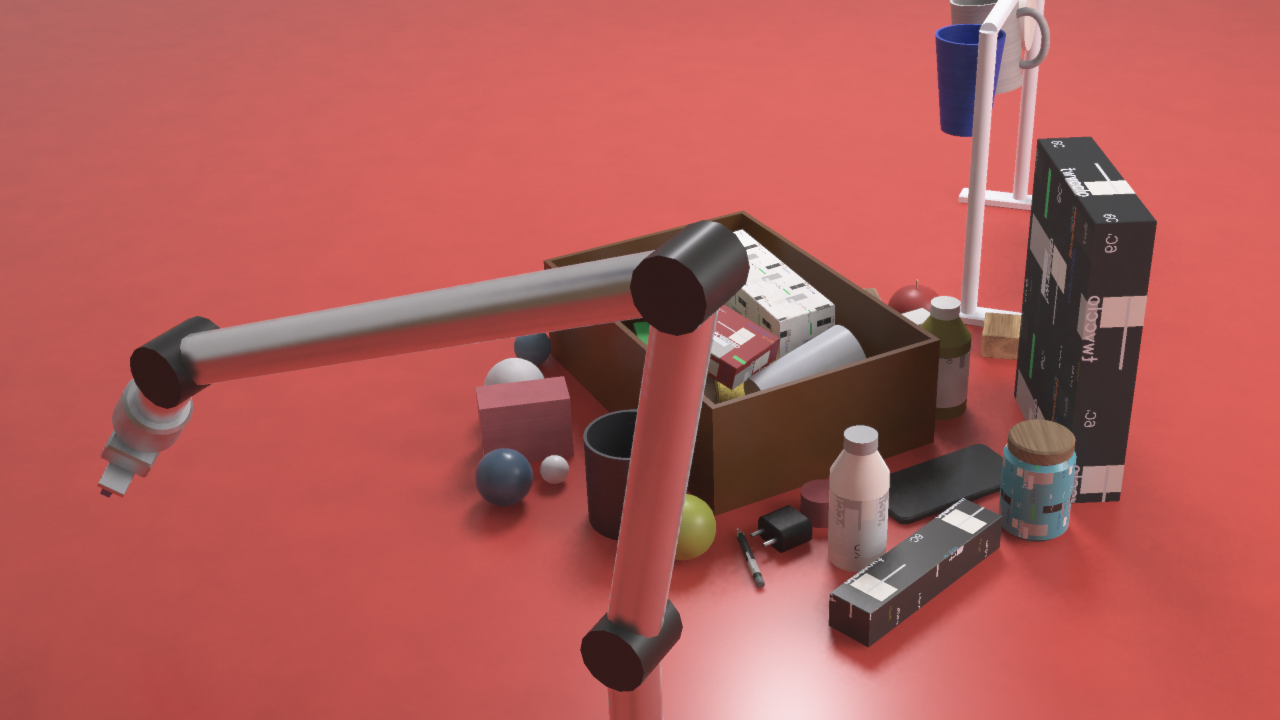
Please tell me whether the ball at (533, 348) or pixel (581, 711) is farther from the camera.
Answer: ball at (533, 348)
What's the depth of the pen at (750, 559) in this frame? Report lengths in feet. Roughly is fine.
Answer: 5
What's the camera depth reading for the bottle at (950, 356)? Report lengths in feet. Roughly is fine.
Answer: 5
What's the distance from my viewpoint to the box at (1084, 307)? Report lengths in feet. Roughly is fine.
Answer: 5
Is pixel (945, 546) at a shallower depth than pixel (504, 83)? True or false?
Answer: true
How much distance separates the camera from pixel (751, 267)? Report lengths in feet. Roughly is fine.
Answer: 6
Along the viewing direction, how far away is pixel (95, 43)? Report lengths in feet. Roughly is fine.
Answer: 10
